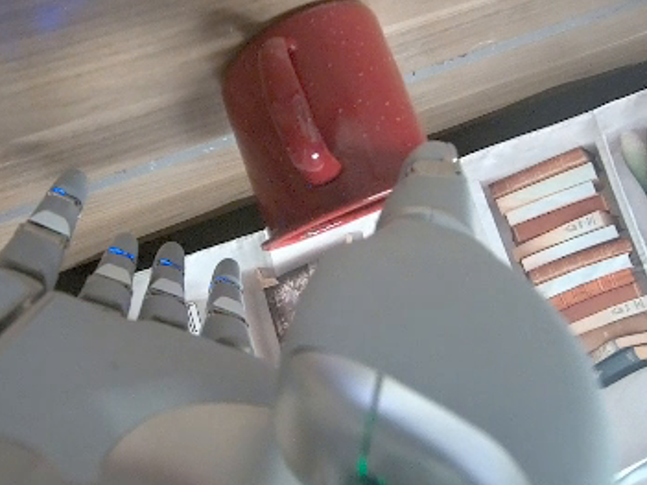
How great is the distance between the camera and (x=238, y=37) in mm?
165

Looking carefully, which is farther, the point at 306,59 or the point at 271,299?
the point at 271,299

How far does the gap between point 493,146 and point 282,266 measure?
1.021ft

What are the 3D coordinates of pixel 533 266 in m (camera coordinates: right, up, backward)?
(0.247, -0.026, -0.576)

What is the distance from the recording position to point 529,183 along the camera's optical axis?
585 millimetres

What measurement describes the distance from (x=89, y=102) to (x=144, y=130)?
47mm

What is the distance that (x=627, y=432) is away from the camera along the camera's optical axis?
582 mm

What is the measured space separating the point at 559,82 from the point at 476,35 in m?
0.375

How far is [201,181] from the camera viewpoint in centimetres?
33.7

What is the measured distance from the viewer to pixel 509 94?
548mm

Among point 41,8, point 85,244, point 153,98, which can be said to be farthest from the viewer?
point 85,244

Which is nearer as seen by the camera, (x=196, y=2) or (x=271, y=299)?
(x=196, y=2)

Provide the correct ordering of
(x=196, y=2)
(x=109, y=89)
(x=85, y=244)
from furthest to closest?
(x=85, y=244) → (x=109, y=89) → (x=196, y=2)

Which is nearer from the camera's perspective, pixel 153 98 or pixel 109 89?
pixel 109 89

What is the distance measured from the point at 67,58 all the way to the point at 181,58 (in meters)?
0.046

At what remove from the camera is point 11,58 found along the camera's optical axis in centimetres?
11.2

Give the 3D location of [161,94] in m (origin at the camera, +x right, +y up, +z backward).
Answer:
(-0.076, 0.064, -0.177)

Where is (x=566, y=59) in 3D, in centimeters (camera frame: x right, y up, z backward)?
(24.3, 17.6, -48.6)

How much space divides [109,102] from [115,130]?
28mm

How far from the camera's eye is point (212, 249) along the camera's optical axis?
0.444m

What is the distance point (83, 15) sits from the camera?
112 millimetres

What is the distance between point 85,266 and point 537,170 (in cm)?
57.3

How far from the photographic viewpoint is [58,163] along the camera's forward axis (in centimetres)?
19.1
